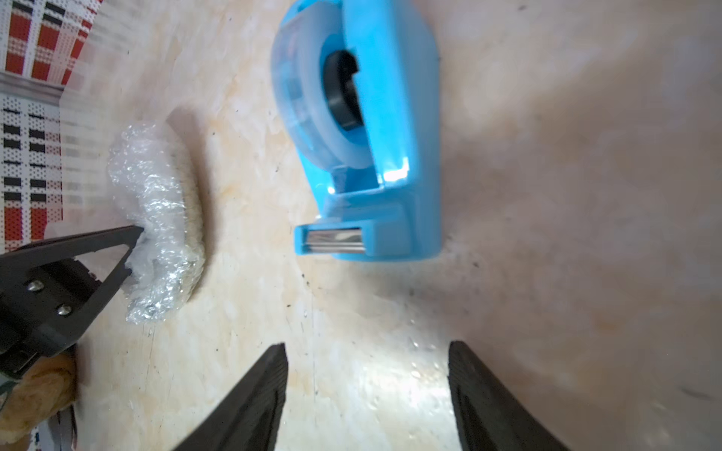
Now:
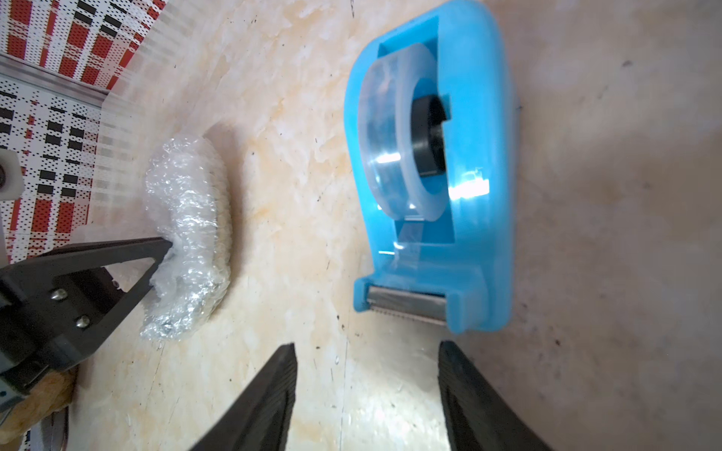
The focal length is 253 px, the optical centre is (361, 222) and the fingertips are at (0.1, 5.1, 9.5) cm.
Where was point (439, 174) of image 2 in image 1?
[359, 125]
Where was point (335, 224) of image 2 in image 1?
[293, 191]
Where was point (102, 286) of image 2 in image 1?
[79, 278]
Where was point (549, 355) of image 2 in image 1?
[470, 276]
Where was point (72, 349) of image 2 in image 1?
[57, 335]
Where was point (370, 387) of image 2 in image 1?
[334, 330]
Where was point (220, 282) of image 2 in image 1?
[194, 259]
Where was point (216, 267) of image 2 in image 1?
[188, 246]
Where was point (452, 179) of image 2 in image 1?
[369, 127]
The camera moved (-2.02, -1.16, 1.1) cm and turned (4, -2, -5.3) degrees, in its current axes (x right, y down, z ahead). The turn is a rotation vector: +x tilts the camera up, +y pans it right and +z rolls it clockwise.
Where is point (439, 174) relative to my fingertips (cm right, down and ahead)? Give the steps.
Same point in image 1: (359, 125)
Lens distortion: small
Without the rotation = (359, 125) rotated by (-4, 2, 5.3) degrees = (376, 145)
Parallax in x = 376 − 439 = -63 px
Pixels from centre = 376 − 361 = 15 px
Depth = (focal length × move right − pixels from centre × move ahead) ÷ parallax = (253 × (-2.02) − 15 × 1.1) ÷ (-63) = (-511.06 − 16.5) ÷ (-63) = -527.56 ÷ (-63) = 8.4 cm
Right of the camera = (x − centre x) × depth ÷ focal length = (439 − 361) × 8.4 ÷ 253 = 2.6 cm
Down from the camera = (y − centre y) × depth ÷ focal length = (174 − 222) × 8.4 ÷ 253 = -1.6 cm
Offset = (right, down, depth) − fingertips = (2.6, -1.6, 8.4) − (0.1, 5.1, 9.5) = (2.5, -6.7, -1.1) cm
Between the fingers? no
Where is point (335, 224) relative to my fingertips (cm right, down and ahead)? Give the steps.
Same point in image 1: (293, 191)
Lens distortion: small
Without the rotation = (293, 191) rotated by (-4, 2, 5.3) degrees = (305, 203)
Parallax in x = 305 − 335 = -30 px
Pixels from centre = 305 − 361 = -56 px
Depth = (focal length × move right − pixels from centre × move ahead) ÷ parallax = (253 × (-2.02) − (-56) × 1.1) ÷ (-30) = (-511.06 − (-61.6)) ÷ (-30) = -449.46 ÷ (-30) = 15.0 cm
Right of the camera = (x − centre x) × depth ÷ focal length = (335 − 361) × 15.0 ÷ 253 = -1.5 cm
Down from the camera = (y − centre y) × depth ÷ focal length = (224 − 222) × 15.0 ÷ 253 = 0.1 cm
Offset = (right, down, depth) − fingertips = (-1.5, 0.1, 15.0) − (0.1, 5.1, 9.5) = (-1.6, -5.0, 5.5) cm
Between the fingers? no
